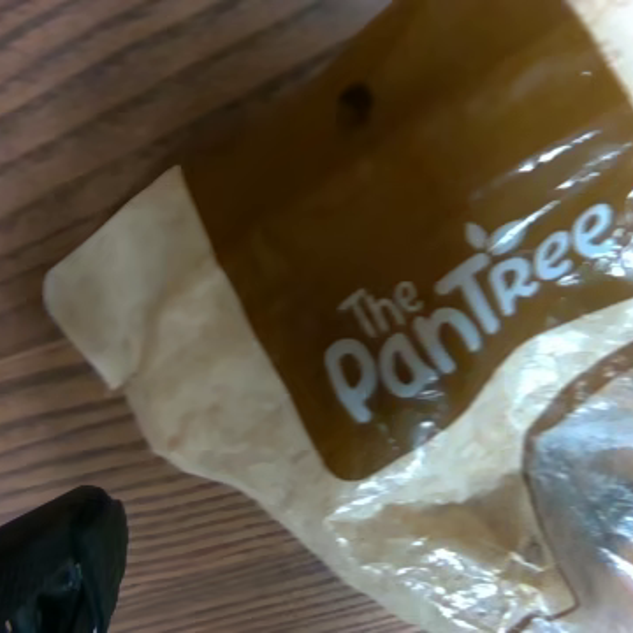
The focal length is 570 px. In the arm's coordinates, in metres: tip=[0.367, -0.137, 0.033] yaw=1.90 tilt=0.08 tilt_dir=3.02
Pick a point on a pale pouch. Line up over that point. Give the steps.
Pale pouch: at (459, 315)
Spot straight below the gripper: (387, 487)
Offset right in the picture ≈ 0.011 m
Offset up in the picture ≈ 0.033 m
Picture right, in the arm's axes = (cos(yaw), sin(yaw)) = (cos(1.90), sin(1.90)) = (-0.323, 0.946)
Picture up, in the arm's axes = (-sin(yaw), cos(yaw)) = (-0.946, -0.323)
Move = offset right · picture right + offset up · picture up = 0.011 · (-0.323, 0.946) + 0.033 · (-0.946, -0.323) = (-0.035, 0.000) m
New position = tip + move = (0.367, -0.137) + (-0.035, 0.000) = (0.332, -0.137) m
Length of the move = √((-0.035)² + 0.000²) = 0.035 m
Lined up before moving (within 0.02 m)? 0.035 ≥ 0.02, so no
